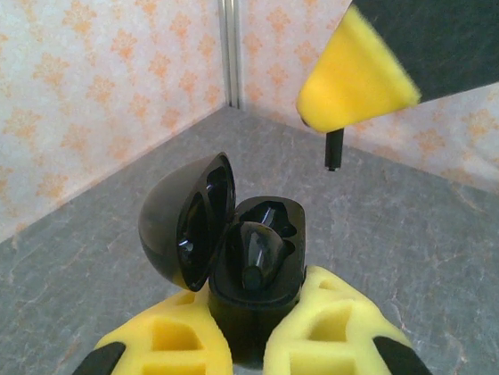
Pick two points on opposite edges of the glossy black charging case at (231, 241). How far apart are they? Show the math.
True size ≈ 4.0 cm
Endpoints: (173, 172), (289, 310)
Size in pixels = √((289 − 173)² + (310 − 172)²) = 180 px
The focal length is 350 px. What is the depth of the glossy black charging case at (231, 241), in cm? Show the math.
Depth = focal length × true size / size in pixels = 350 × 4.0 / 180 = 7.8 cm
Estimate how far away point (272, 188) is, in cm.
64.3
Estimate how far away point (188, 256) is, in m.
0.072
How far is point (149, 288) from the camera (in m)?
0.480
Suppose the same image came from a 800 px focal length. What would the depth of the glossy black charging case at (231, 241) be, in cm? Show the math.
Depth = focal length × true size / size in pixels = 800 × 4.0 / 180 = 17.8 cm
